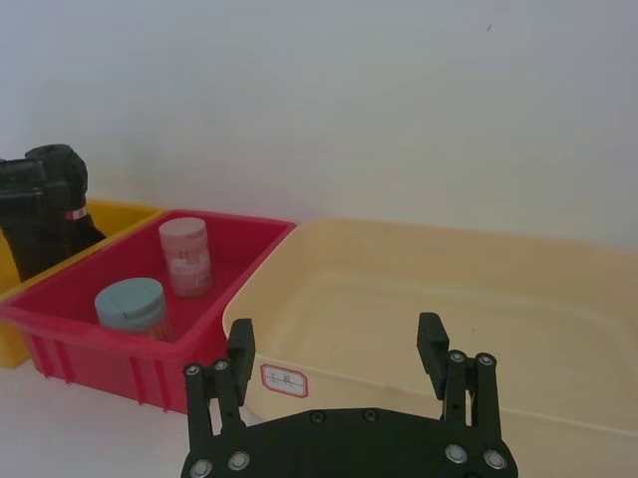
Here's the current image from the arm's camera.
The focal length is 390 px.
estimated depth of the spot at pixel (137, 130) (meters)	0.498
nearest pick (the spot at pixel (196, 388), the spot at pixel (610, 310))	spot at pixel (196, 388)
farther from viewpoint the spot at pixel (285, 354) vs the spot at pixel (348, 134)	spot at pixel (348, 134)
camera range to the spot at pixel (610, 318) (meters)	0.399
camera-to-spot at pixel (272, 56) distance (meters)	0.417
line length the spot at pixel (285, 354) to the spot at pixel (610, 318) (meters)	0.334
